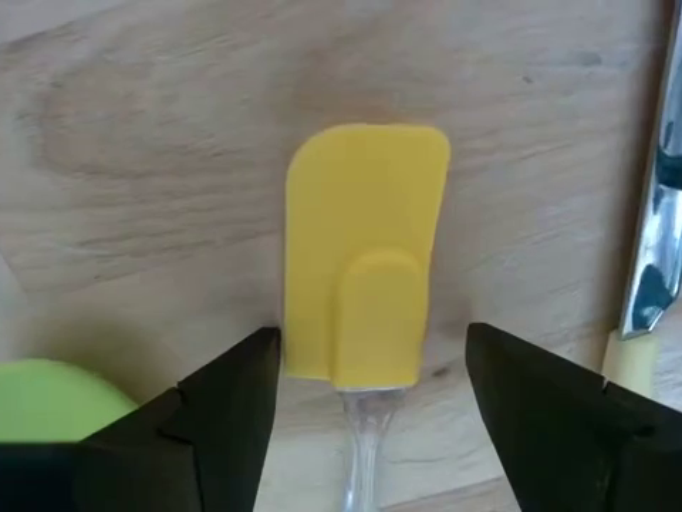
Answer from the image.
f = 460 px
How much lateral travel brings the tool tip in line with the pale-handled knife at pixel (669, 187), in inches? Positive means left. -2.3
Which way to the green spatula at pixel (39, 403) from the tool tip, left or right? left
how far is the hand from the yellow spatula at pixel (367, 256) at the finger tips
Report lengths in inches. 1.1
